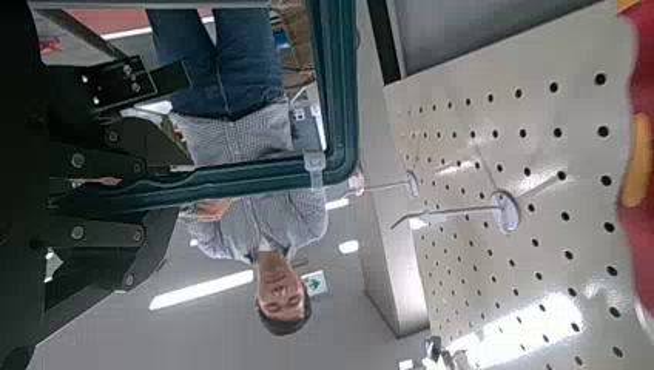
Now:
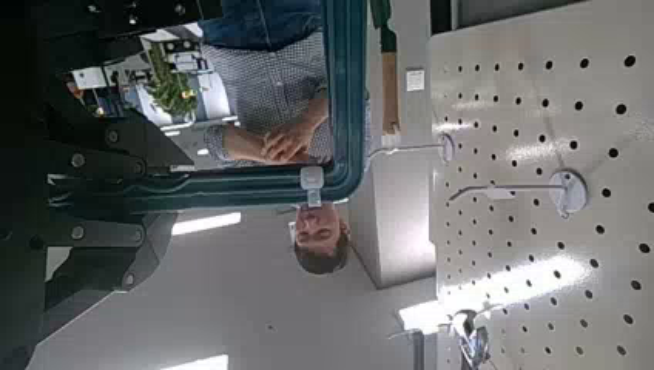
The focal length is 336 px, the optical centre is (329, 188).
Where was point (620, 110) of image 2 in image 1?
[523, 134]
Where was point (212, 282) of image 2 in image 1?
[226, 345]
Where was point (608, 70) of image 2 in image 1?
[507, 101]
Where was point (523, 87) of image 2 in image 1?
[455, 122]
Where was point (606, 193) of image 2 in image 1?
[531, 208]
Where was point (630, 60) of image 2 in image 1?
[519, 93]
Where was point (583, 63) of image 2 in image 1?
[490, 98]
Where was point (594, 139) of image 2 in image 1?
[512, 161]
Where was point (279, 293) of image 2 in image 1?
[296, 351]
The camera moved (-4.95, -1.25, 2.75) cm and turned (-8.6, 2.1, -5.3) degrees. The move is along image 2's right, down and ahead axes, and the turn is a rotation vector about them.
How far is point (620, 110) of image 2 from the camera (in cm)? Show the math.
Same point in image 1: (523, 134)
Lens distortion: small
With the camera's turn undone = (523, 134) rotated by (8.6, -2.1, 5.3) degrees = (519, 100)
Shift in x = 519 - 620 = -101 px
Pixels from centre = 519 - 329 = 190 px
Depth = (focal length * move right - pixels from centre * move ahead) / shift = (336 * (-4.95) - 190 * 2.75) / (-101) = (-1663.2 - 522.5) / (-101) = -2185.7 / (-101) = 21.6 cm
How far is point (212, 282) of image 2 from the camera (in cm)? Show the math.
Same point in image 1: (226, 345)
Lens distortion: small
With the camera's turn undone = (226, 345) rotated by (8.6, -2.1, 5.3) degrees = (207, 279)
Shift in x = 207 - 212 = -5 px, too small to triangulate
Estimated depth: about 284.7 cm
